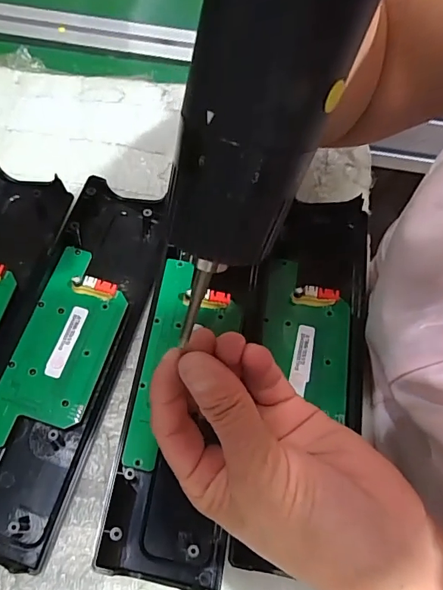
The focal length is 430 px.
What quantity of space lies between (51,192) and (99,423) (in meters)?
0.175

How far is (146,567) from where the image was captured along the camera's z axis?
0.667 feet

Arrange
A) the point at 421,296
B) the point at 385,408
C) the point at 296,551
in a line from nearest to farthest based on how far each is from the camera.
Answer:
the point at 296,551 < the point at 421,296 < the point at 385,408

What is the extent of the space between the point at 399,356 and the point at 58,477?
0.618 feet

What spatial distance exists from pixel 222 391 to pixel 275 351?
0.427ft

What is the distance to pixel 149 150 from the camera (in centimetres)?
35.4

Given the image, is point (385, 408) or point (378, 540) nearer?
point (378, 540)

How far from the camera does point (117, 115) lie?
362 millimetres

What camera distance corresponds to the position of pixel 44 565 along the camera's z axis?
194mm

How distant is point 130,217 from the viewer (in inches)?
12.51

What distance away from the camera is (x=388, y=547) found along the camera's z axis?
0.154 m

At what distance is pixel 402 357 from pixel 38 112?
1.065 feet

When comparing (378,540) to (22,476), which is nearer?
(378,540)

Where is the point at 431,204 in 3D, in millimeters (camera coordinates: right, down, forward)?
(86, -35, 212)

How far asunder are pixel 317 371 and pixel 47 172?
245 millimetres

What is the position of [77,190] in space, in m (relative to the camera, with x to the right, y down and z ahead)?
(-0.112, -0.075, 0.323)

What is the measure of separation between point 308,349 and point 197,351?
0.437ft

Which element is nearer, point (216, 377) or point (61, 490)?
point (216, 377)

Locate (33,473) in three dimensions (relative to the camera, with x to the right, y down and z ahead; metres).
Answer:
(-0.109, 0.103, 0.216)

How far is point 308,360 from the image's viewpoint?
10.82 inches

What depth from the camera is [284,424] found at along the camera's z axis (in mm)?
191

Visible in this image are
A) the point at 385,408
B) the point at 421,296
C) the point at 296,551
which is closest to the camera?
the point at 296,551

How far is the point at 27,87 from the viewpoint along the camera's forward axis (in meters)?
0.367
